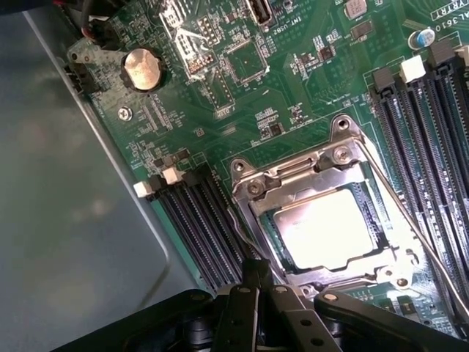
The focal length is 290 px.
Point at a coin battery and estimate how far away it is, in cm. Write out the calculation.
Location: (141, 69)
Endpoints: (131, 50), (155, 87)
Apparent size = sqrt((155 - 131)^2 + (87 - 50)^2) = 44 px
Actual size: about 2.1 cm
Depth = focal length * actual size / apparent size = 290 * 2.1 / 44 = 13.8 cm
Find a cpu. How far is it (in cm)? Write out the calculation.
Location: (330, 230)
Endpoints: (287, 248), (362, 217)
Apparent size = sqrt((362 - 287)^2 + (248 - 217)^2) = 81 px
Actual size: about 4.2 cm
Depth = focal length * actual size / apparent size = 290 * 4.2 / 81 = 15.0 cm
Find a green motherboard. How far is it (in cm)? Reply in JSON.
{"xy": [220, 139], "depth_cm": 15.4}
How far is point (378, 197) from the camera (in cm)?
14.2
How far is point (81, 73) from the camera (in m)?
0.152
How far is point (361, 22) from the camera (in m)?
0.121
